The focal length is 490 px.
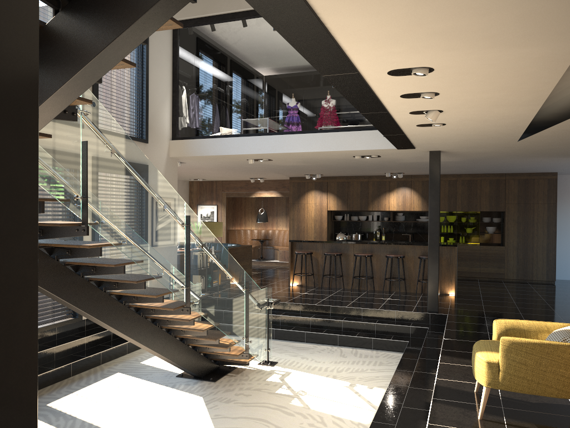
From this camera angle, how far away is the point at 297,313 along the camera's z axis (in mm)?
8935

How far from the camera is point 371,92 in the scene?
4309 mm

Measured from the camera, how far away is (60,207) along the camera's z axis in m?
4.91

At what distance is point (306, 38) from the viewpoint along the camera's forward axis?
9.90 feet

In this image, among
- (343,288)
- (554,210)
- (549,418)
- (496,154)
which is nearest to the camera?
(549,418)

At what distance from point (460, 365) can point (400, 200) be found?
8.28m

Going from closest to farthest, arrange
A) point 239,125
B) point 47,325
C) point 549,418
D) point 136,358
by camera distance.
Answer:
1. point 549,418
2. point 47,325
3. point 136,358
4. point 239,125

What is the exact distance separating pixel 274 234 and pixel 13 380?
15.7 m

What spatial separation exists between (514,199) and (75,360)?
1051 cm

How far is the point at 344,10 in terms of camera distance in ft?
8.66

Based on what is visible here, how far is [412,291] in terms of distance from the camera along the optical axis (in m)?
10.3

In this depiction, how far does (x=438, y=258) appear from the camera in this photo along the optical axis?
8236 millimetres

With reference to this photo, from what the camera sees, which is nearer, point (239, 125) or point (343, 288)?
point (343, 288)

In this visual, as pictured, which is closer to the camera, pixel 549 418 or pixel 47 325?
pixel 549 418

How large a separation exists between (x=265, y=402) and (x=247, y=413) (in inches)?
15.0

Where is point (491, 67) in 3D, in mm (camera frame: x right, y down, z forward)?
(1507, -1121, 3606)

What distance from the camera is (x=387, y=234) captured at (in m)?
14.1

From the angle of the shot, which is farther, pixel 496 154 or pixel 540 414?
pixel 496 154

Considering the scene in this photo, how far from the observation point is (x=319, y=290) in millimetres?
10488

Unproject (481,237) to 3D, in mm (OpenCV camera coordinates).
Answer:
(5282, 440, 13287)

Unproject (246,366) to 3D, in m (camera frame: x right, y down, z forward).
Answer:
(-0.55, 2.06, 6.96)

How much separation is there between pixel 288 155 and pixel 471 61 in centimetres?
571

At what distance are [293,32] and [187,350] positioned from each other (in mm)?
4377
